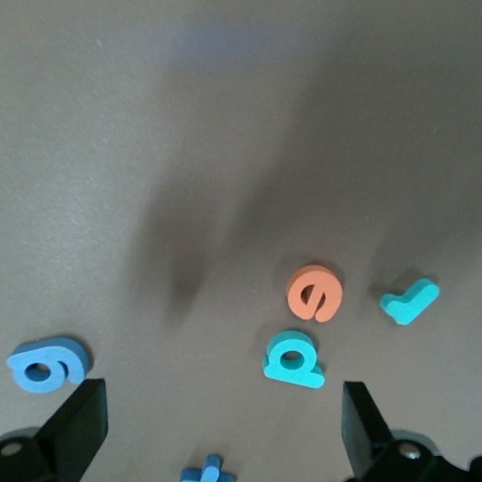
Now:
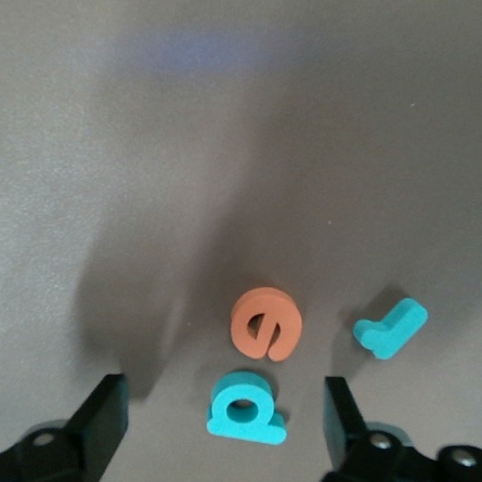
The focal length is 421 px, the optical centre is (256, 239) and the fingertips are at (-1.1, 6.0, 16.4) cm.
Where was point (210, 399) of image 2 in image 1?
[267, 350]
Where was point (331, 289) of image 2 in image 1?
[365, 268]
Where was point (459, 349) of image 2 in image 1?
[463, 320]
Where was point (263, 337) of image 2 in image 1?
[312, 303]
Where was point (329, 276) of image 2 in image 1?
[364, 258]
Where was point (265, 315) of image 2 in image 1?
[315, 286]
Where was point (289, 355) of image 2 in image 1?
[331, 318]
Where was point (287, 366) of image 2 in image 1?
[329, 326]
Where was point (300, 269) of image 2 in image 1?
[341, 250]
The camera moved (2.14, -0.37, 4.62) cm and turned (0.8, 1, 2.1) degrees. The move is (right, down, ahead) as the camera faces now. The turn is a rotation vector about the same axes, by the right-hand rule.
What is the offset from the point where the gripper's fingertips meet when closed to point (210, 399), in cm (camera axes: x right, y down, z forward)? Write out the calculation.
Same point in image 1: (267, 350)
Lens distortion: small
Corrected for the turn = (267, 350) rotated by (-0.8, -1, -2.1) degrees = (264, 356)
Shift in x = 264 - 210 = 54 px
Pixels from centre = 264 - 256 = 8 px
Depth = (focal length · move right - pixels from centre · move ahead) / shift = (421 · 2.14 - 8 · 4.62) / 54 = (900.94 - 36.96) / 54 = 863.98 / 54 = 16.0 cm
Right of the camera = (x - centre x) · depth / focal length = (210 - 256) · 16.0 / 421 = -1.7 cm
Down from the camera = (y - centre y) · depth / focal length = (399 - 239) · 16.0 / 421 = 6.1 cm
Offset = (right, down, depth) - fingertips = (-1.7, 6.1, 16.0) - (-1.1, 6.0, 16.4) = (-0.6, 0.1, -0.4) cm
Between the fingers? yes
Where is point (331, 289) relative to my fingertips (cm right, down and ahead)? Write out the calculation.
Same point in image 1: (365, 268)
Lens distortion: small
Corrected for the turn = (365, 268) rotated by (-0.8, -1, -2.1) degrees = (358, 270)
Shift in x = 358 - 331 = 27 px
Pixels from centre = 358 - 256 = 102 px
Depth = (focal length · move right - pixels from centre · move ahead) / shift = (421 · 2.14 - 102 · 4.62) / 27 = (900.94 - 471.24) / 27 = 429.7 / 27 = 15.9 cm
Right of the camera = (x - centre x) · depth / focal length = (331 - 256) · 15.9 / 421 = 2.8 cm
Down from the camera = (y - centre y) · depth / focal length = (289 - 239) · 15.9 / 421 = 1.9 cm
Offset = (right, down, depth) - fingertips = (2.8, 1.9, 15.9) - (-1.1, 6.0, 16.4) = (3.9, -4.1, -0.5) cm
Between the fingers? no
